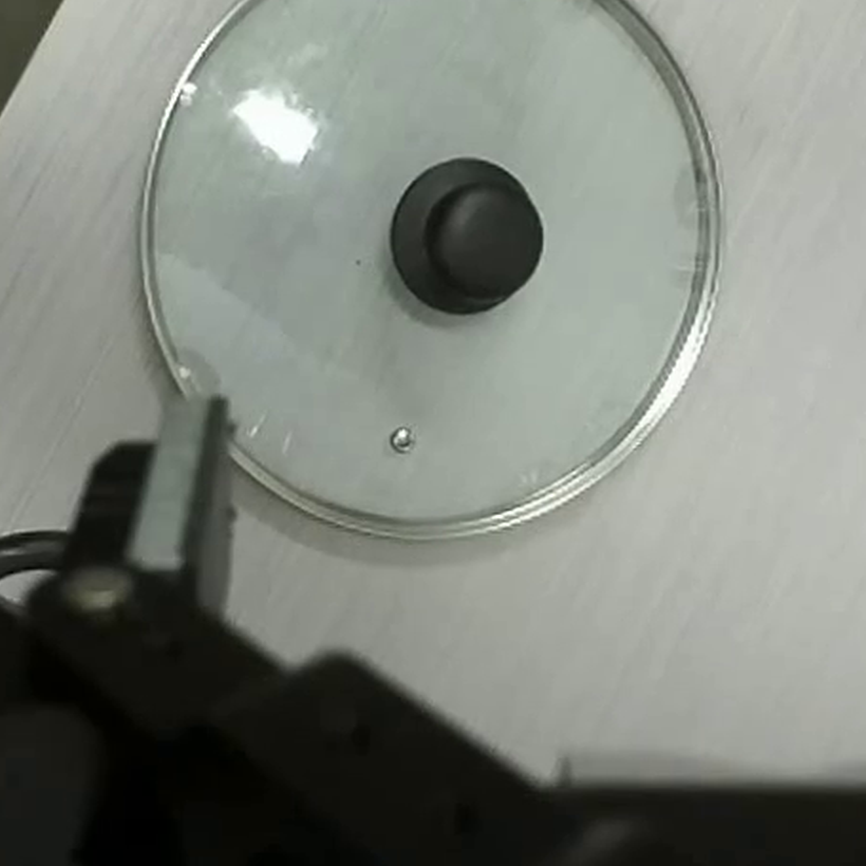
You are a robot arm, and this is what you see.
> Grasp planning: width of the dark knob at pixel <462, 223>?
2.4 inches
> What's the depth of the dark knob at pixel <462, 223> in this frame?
20.9 inches
